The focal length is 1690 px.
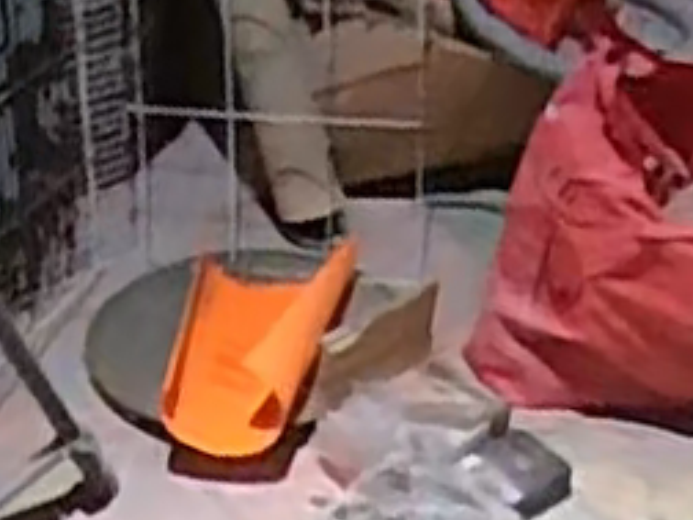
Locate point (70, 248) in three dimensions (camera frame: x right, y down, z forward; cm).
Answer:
(-25.2, -1.0, 152.6)

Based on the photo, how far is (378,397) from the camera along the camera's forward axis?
1.365 m

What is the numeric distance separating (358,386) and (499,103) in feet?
1.104

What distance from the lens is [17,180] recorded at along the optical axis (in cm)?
139.6

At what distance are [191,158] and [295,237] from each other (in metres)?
0.132

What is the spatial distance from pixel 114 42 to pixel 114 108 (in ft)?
0.204

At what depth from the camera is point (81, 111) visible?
151.8 centimetres

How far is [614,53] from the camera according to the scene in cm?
136.4

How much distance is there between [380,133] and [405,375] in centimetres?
29.9

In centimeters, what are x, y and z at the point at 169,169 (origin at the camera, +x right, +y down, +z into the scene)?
(-17.4, -8.9, 164.2)

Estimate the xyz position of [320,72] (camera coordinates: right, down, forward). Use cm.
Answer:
(-2.4, -17.5, 157.5)

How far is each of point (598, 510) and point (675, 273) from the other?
200 millimetres

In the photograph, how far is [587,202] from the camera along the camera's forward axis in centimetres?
134.2

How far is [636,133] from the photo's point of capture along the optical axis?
137.6 cm

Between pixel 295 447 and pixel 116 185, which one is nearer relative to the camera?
pixel 295 447

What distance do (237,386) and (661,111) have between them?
0.417 metres

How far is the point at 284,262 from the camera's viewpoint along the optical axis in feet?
5.500

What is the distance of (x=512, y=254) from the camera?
1411 mm

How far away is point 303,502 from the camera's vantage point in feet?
4.568

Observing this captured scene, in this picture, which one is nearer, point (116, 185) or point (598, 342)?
point (598, 342)
